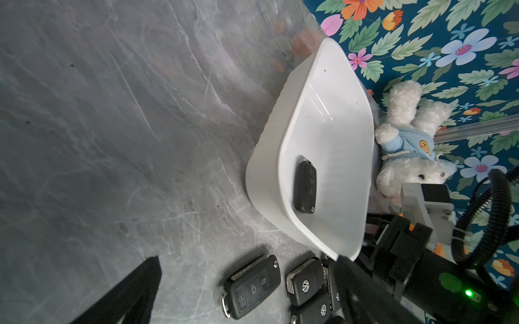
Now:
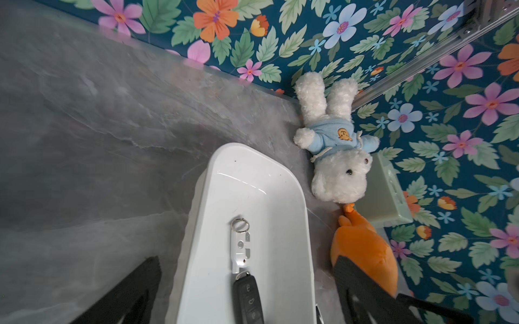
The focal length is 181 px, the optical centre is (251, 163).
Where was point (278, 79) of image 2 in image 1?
[375, 79]
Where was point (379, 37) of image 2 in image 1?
[494, 75]
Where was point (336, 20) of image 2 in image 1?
[462, 40]
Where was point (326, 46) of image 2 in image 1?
[437, 63]
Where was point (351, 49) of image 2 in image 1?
[459, 76]
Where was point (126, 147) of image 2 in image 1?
[287, 56]
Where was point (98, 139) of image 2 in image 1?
[277, 41]
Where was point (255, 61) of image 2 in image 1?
[368, 52]
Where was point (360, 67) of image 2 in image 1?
[457, 100]
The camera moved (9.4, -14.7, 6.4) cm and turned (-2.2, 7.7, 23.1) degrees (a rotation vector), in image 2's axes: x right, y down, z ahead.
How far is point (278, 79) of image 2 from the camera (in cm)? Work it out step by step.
Match in image 1: (375, 79)
Lens distortion: small, but non-square pixels can throw off triangulation
Estimated depth ~ 47.7 cm
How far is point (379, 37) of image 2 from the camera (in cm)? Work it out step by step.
Match in image 1: (494, 75)
Lens distortion: small, but non-square pixels can throw off triangulation
Estimated depth ~ 45.3 cm
